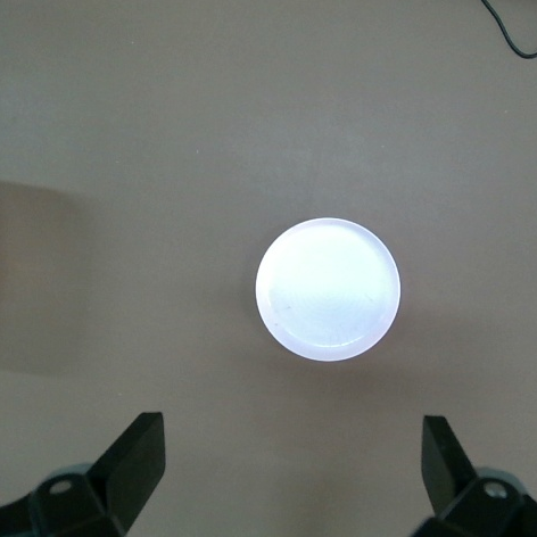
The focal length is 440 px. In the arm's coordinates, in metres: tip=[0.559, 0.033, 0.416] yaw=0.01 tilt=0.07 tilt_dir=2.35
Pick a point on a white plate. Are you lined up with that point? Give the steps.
White plate: at (327, 289)
Going straight down, the gripper lands at: (330, 290)
Error right in the picture ≈ -0.005 m
Error up in the picture ≈ 0.001 m
Picture right, in the arm's axes = (cos(yaw), sin(yaw)) = (cos(0.01), sin(0.01)) = (1.000, 0.010)
Picture up, in the arm's axes = (-sin(yaw), cos(yaw)) = (-0.010, 1.000)
Move = error right * picture right + error up * picture up = -0.005 * (1.000, 0.010) + 0.001 * (-0.010, 1.000) = (-0.005, 0.001) m
Goal = tip + move = (0.559, 0.033) + (-0.005, 0.001) = (0.554, 0.034) m
Distance to move = sqrt((-0.005)^2 + 0.001^2) = 0.005 m
Lined up (within 0.02 m)? 0.005 < 0.02, so yes
